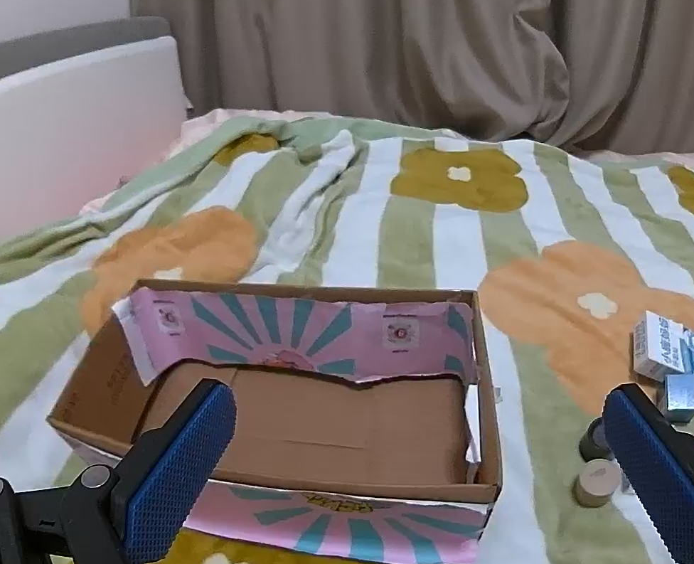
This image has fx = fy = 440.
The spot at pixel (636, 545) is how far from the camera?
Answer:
around 0.215m
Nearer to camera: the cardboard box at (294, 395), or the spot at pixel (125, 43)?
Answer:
the cardboard box at (294, 395)
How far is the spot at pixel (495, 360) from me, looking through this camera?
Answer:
around 0.400m
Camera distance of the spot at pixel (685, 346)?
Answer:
around 0.337m
